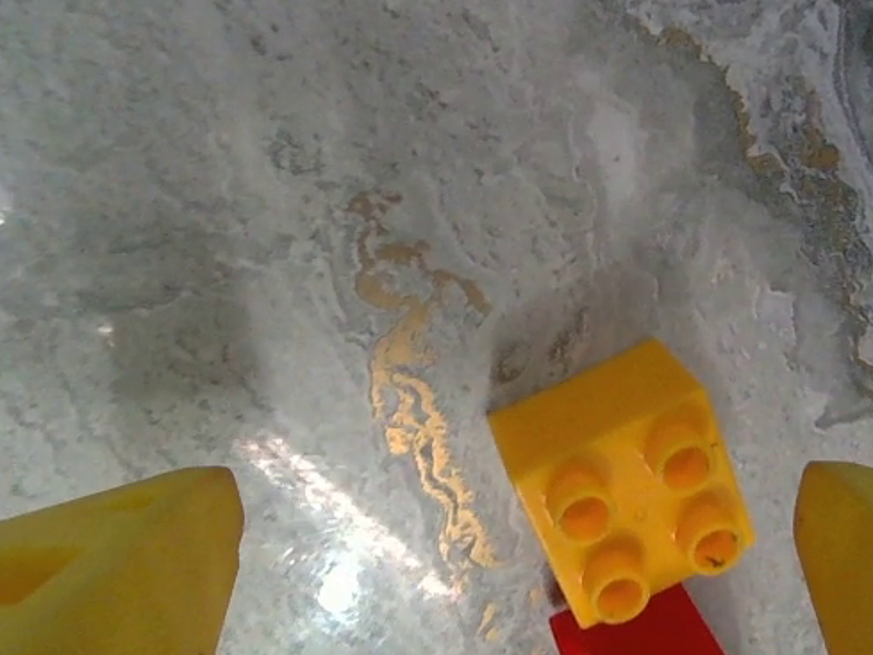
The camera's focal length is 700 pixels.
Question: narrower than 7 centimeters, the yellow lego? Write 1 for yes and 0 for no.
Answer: 1

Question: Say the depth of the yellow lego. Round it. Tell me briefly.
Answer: Around 10 centimeters.

